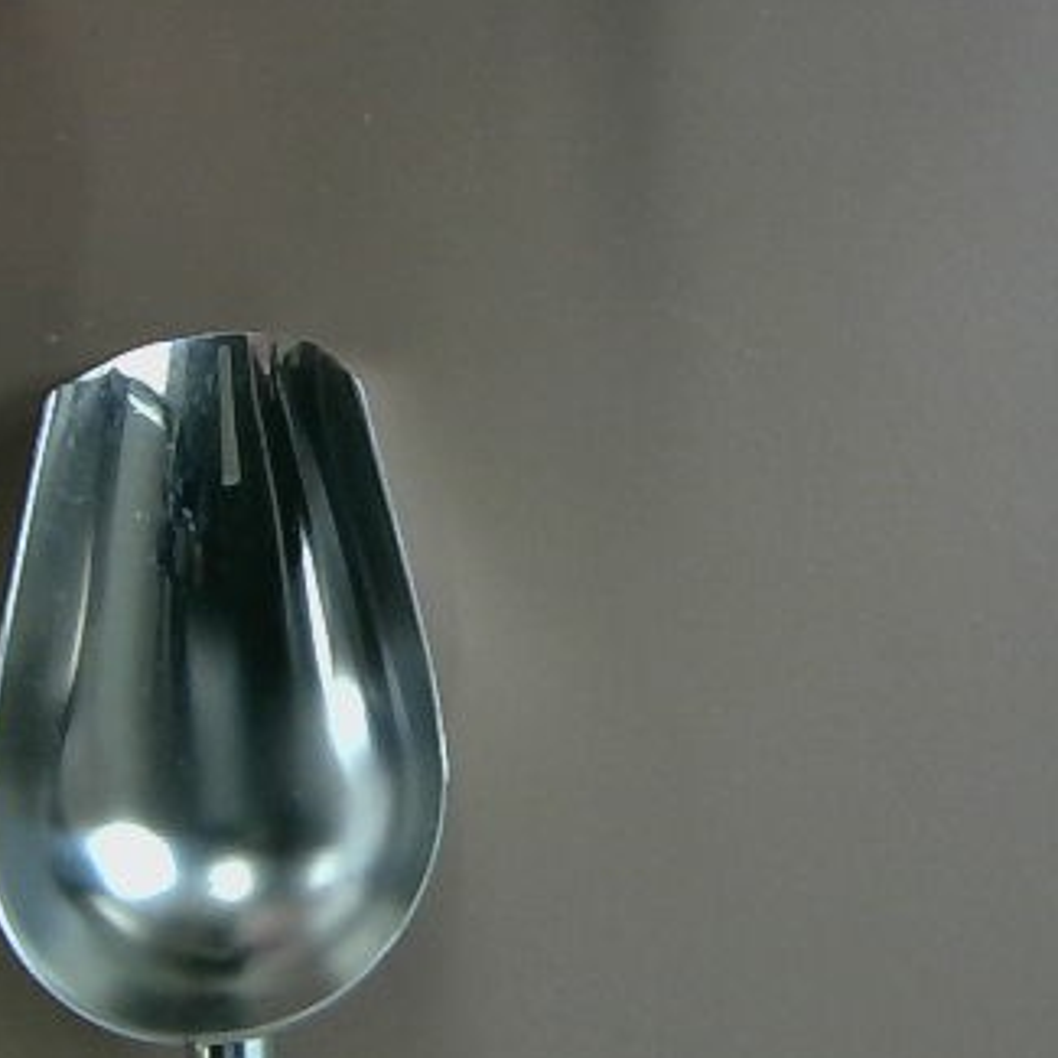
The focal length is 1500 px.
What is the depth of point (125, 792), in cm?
31.9
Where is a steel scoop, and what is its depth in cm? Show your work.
Position in the image: (213, 779)
Edge pixels: (172, 1038), (279, 343)
Size in pixels = sqrt((279 - 172)^2 + (1038 - 343)^2) = 703 px
True size: about 14.5 cm
Distance = focal length * true size / size in pixels = 1500 * 14.5 / 703 = 30.9 cm
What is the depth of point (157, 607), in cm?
32.5
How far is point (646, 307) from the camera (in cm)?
34.9
